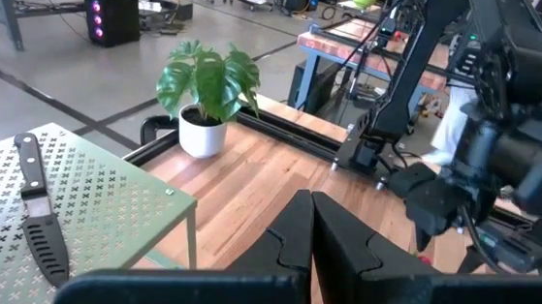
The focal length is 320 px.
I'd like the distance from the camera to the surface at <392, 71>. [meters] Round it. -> 1.50
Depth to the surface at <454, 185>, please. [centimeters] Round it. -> 35
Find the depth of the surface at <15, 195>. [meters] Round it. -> 0.30
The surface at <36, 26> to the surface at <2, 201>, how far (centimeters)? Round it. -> 411
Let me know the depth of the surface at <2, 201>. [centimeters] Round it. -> 29
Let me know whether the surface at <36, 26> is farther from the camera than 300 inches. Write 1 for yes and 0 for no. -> 0
